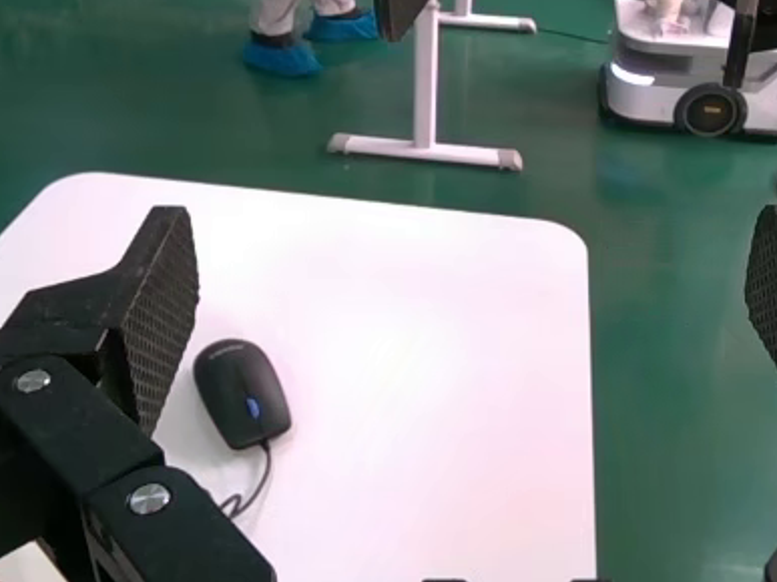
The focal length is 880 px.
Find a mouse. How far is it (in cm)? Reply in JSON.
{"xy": [239, 392], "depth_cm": 67.4}
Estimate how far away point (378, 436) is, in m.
0.689
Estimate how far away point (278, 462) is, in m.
0.663
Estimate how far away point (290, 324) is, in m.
0.793
